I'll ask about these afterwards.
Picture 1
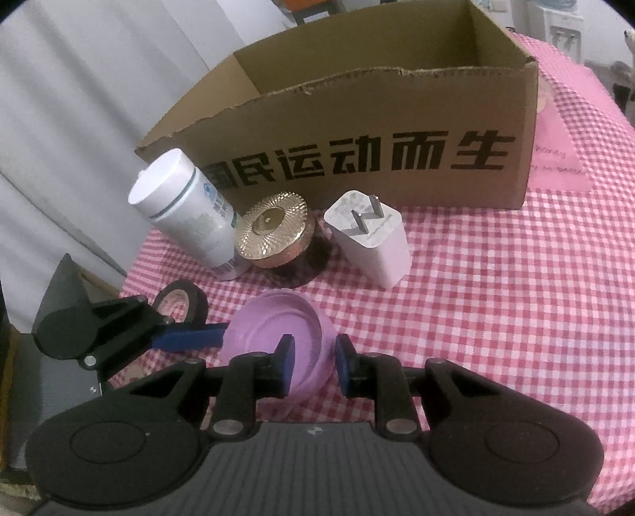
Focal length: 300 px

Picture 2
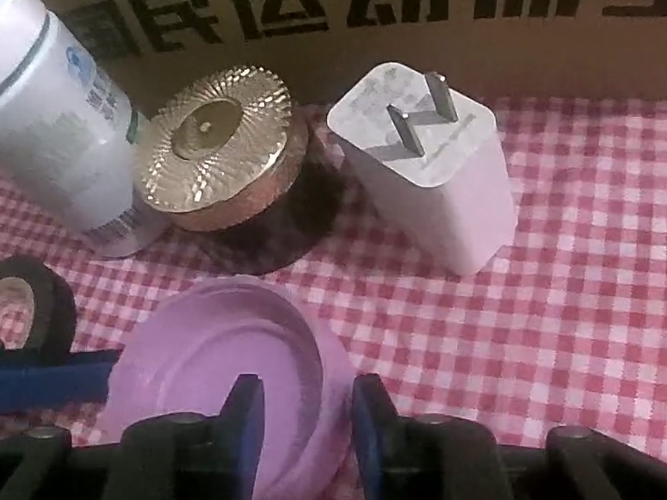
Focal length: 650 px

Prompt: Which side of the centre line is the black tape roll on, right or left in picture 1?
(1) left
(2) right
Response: (1) left

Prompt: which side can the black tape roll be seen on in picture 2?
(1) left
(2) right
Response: (1) left

